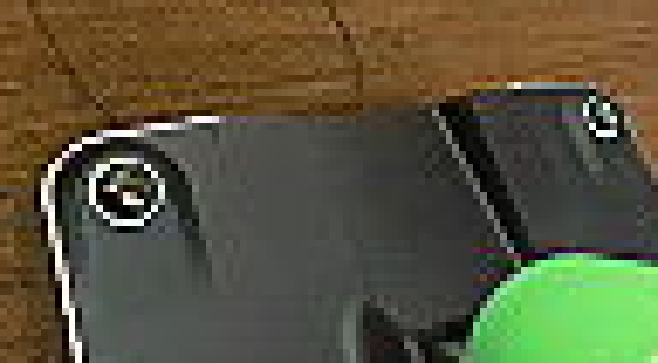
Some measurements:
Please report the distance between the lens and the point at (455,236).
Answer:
roughly 628 millimeters
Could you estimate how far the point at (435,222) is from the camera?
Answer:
roughly 631 millimeters
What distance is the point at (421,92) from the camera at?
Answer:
roughly 775 millimeters
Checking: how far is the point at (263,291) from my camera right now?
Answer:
roughly 503 millimeters
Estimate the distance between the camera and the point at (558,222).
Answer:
roughly 642 millimeters
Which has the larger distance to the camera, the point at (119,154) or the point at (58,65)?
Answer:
the point at (58,65)
